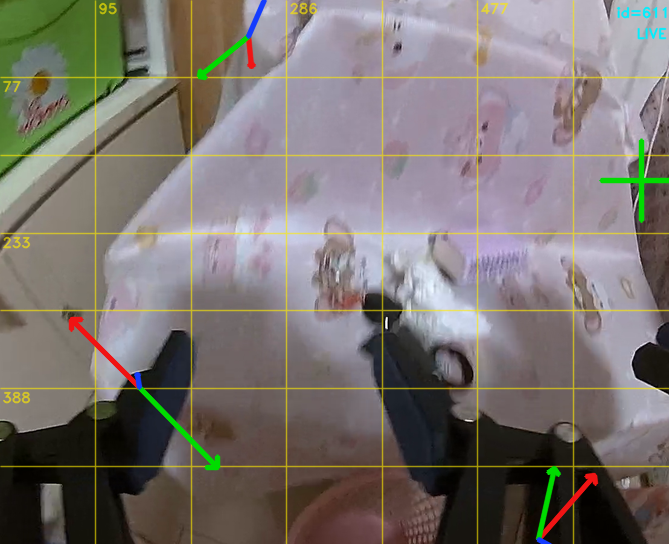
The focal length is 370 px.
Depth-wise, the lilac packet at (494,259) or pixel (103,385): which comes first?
Pixel (103,385), I think.
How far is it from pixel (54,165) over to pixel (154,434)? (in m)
roughly 0.434 m
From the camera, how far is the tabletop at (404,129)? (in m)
0.276 m.
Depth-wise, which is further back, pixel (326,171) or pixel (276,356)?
Pixel (326,171) is more distant.
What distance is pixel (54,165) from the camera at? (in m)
Estimated at 0.343 m.
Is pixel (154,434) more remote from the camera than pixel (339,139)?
no
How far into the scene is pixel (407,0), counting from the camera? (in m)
It's about 0.331 m away.
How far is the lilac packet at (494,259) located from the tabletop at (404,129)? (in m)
0.133 m or so.
